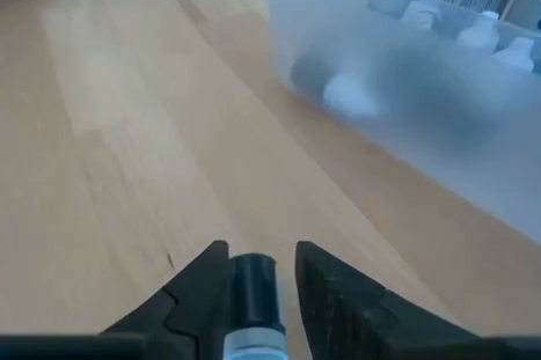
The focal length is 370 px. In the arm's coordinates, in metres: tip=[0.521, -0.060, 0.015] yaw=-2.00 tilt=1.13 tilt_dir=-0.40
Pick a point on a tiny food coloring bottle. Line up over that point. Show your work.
Tiny food coloring bottle: pixel (253, 295)
Spot straight below the gripper: (266, 262)
Gap right in the picture ≈ -0.005 m
Gap up in the picture ≈ -0.014 m
Picture right, in the arm's axes = (cos(yaw), sin(yaw)) = (cos(-2.00), sin(-2.00)) = (-0.416, -0.909)
Picture up, in the arm's axes = (-sin(yaw), cos(yaw)) = (0.909, -0.416)
Move = gap right * picture right + gap up * picture up = -0.005 * (-0.416, -0.909) + (-0.014) * (0.909, -0.416) = (-0.011, 0.010) m
Goal = tip + move = (0.521, -0.060) + (-0.011, 0.010) = (0.510, -0.050) m
Distance to move = sqrt((-0.011)^2 + 0.010^2) = 0.015 m
Lined up to begin with (within 0.02 m)? 0.015 < 0.02, so yes
